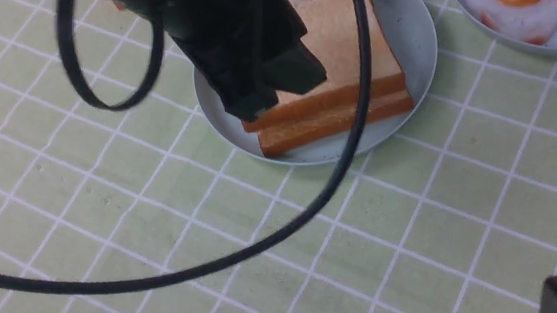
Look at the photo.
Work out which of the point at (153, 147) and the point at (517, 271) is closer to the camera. The point at (517, 271).
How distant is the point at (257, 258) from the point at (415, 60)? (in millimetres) Roughly 189 millimeters.
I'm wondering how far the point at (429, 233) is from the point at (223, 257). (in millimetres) Roughly 142 millimeters.
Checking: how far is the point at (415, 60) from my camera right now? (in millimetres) Roughly 495 millimeters.
